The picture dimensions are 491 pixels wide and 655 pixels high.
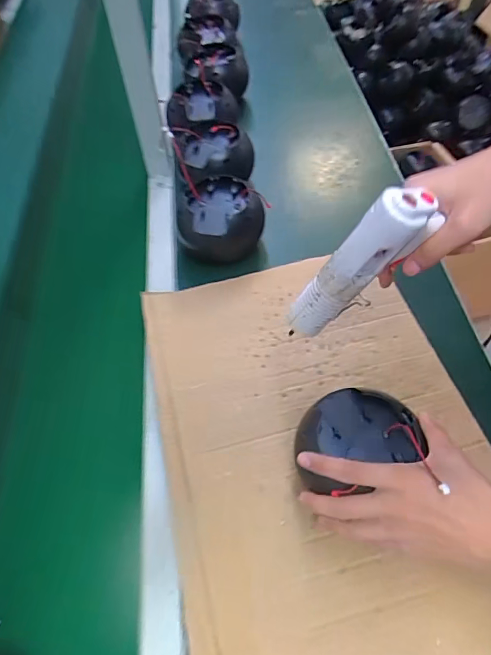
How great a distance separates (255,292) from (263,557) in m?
0.338

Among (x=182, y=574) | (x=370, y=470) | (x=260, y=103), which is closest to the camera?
(x=370, y=470)

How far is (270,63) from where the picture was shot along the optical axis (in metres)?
1.049

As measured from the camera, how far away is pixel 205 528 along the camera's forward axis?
0.461m

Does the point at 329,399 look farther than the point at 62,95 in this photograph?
No

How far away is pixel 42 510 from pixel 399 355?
0.486 m

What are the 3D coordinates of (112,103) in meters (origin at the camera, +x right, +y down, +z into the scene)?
(-0.211, -0.354, 0.702)

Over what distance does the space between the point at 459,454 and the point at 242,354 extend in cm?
28.2

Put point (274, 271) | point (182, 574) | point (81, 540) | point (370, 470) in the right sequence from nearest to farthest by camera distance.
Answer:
point (370, 470)
point (182, 574)
point (81, 540)
point (274, 271)

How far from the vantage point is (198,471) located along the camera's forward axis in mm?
495

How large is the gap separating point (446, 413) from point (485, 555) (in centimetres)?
21.6

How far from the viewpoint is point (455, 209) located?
365 mm

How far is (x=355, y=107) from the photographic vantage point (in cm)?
92.5

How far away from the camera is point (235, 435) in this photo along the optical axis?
20.54 inches

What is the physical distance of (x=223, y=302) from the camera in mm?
633

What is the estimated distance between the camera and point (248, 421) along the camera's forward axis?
0.533 metres

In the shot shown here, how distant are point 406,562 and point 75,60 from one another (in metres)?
0.767

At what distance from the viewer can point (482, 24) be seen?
1938 mm

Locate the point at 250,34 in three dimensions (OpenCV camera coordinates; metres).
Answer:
(0.012, -0.705, 1.071)

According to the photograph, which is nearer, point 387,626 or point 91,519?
point 387,626

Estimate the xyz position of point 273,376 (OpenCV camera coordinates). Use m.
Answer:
(0.035, 0.061, 0.566)

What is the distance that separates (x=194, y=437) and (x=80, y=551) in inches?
7.94

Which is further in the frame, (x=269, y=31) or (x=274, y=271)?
(x=269, y=31)
